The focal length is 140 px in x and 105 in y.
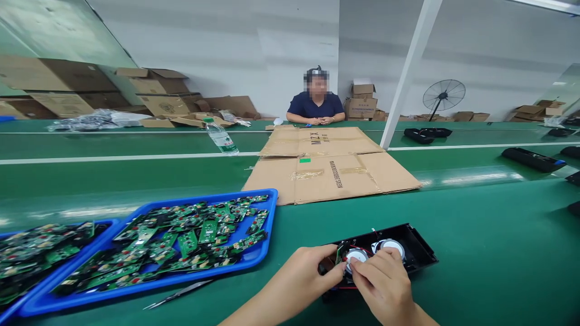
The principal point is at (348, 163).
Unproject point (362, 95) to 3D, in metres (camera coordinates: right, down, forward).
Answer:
(0.273, -1.780, 2.851)

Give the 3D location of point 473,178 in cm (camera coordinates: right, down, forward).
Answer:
(58.7, 9.6, 67.6)

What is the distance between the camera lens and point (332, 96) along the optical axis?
132.3 centimetres

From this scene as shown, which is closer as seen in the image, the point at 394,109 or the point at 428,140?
the point at 394,109

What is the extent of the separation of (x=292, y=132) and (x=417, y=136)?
909 millimetres

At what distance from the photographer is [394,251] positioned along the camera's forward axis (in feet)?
0.744

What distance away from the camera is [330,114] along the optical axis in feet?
4.576

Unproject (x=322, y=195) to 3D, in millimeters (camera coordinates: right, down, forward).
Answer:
(-86, 148, 483)

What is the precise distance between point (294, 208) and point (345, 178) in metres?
0.225

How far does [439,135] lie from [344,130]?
0.735 meters

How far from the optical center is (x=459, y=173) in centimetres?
72.2

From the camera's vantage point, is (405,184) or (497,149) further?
(497,149)

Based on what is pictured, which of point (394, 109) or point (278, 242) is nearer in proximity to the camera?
point (278, 242)

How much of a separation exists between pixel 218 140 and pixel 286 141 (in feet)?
1.008

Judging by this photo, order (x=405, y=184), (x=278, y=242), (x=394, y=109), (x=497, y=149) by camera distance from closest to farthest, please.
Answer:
(x=278, y=242) → (x=405, y=184) → (x=394, y=109) → (x=497, y=149)

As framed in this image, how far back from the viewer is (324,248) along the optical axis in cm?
20.3

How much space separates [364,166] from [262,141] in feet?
2.605

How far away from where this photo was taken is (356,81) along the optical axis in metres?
2.815

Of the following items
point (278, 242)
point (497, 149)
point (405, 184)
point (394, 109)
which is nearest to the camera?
point (278, 242)

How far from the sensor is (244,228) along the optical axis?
1.206ft

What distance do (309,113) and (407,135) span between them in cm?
91.7

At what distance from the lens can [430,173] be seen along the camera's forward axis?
0.720 metres

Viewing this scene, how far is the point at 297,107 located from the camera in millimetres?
1307
